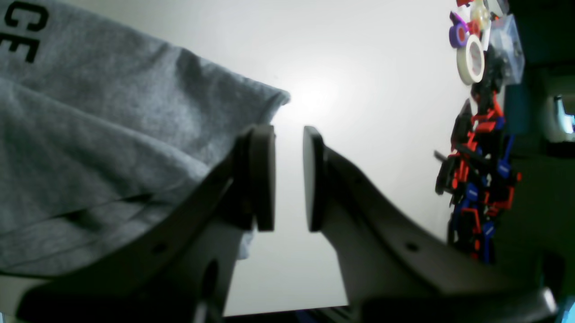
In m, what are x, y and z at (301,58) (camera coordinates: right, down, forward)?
(0.016, -0.130, 0.309)

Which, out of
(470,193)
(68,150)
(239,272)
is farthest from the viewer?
(470,193)

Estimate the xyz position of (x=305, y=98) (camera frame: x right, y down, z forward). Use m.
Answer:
(0.021, -0.081, 0.314)

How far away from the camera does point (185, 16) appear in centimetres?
22.6

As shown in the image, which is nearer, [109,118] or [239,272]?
[109,118]

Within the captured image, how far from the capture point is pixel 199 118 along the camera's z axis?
0.189 metres

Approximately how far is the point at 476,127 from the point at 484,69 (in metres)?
0.182

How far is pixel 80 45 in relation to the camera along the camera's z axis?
150mm

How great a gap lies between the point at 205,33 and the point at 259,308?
0.981 ft

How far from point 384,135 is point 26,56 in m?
0.418

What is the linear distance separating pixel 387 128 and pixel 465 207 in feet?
1.007

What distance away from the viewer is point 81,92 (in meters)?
0.147

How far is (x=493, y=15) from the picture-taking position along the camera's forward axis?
696 millimetres

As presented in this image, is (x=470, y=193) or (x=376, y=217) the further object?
(x=470, y=193)

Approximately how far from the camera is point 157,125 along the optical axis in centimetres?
17.1

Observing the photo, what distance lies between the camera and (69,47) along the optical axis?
14.8cm

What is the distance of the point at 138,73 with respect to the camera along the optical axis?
0.165 m

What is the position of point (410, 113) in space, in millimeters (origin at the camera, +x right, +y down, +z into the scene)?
(229, -91, 463)

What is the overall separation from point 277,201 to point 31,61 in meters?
0.232

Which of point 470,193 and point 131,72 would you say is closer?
point 131,72

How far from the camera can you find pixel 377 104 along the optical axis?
1.322 ft

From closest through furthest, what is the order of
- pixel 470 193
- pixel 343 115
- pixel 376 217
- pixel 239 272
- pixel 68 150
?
pixel 376 217
pixel 68 150
pixel 239 272
pixel 343 115
pixel 470 193
